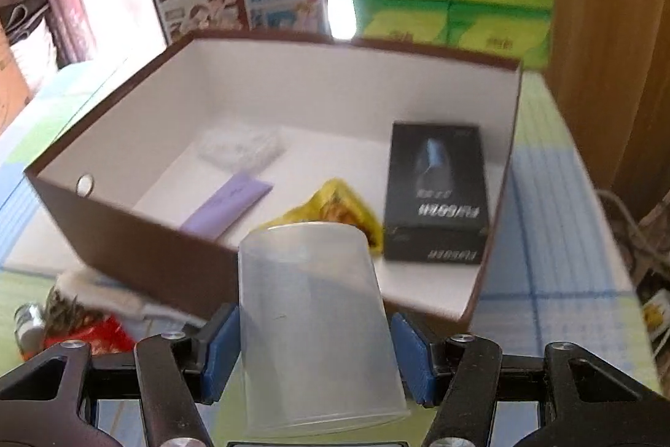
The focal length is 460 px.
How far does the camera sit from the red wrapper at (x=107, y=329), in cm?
33.0 centimeters.
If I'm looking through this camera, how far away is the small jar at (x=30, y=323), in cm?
32.5 centimeters.
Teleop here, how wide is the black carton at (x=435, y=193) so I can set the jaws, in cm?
7.9 centimeters.
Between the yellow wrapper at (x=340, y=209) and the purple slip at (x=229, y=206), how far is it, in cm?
10.1 centimeters.
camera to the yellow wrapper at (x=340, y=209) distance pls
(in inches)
15.1 inches.
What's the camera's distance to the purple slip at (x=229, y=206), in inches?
16.1 inches.
